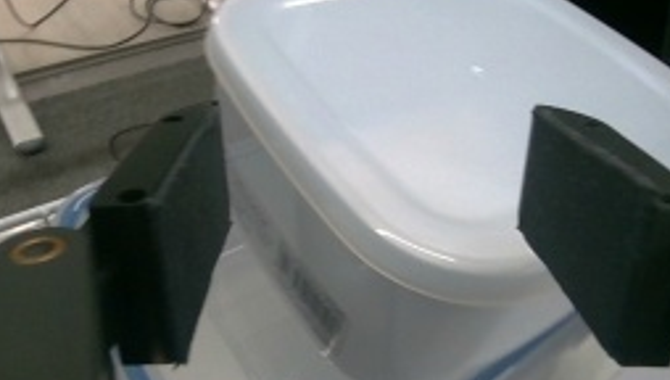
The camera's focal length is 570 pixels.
Q: Distance of the surface at (262,91) from the lens, in cm?
A: 21.9
Q: Tell me the distance from the viewpoint to the surface at (597,38). [cm]
A: 29.4
Q: Tell me the distance from the viewpoint to the surface at (120,72). [cm]
A: 166.5
Q: Please tell me the depth of the surface at (544,178) as seen from the camera. [cm]
A: 10.6
Q: How far off is the surface at (133,233) from whoever took this picture, in cm?
A: 7.8
